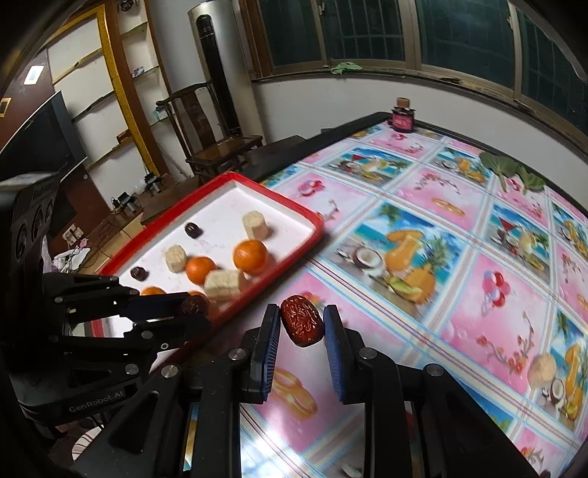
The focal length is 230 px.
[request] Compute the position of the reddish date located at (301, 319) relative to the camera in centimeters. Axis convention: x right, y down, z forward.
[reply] [0.0, 3.4, 11.3]
